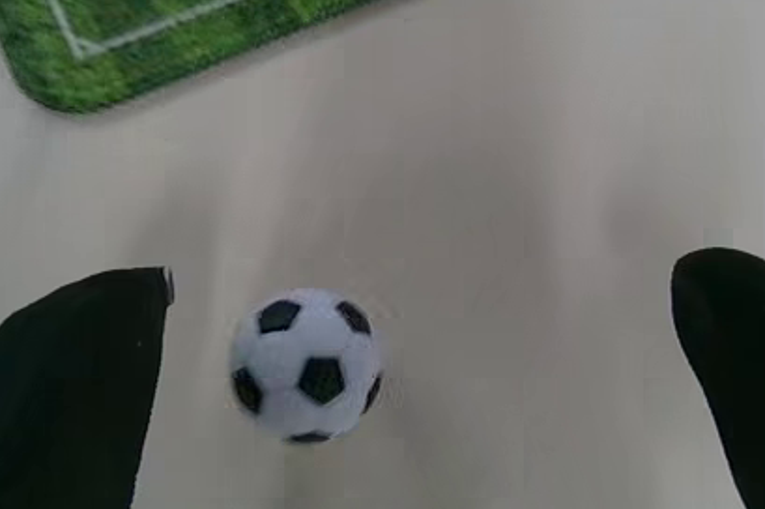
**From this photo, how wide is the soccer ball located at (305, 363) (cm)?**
Approximately 2.1 centimetres.

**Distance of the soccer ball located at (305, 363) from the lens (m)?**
Approximately 0.099 metres.

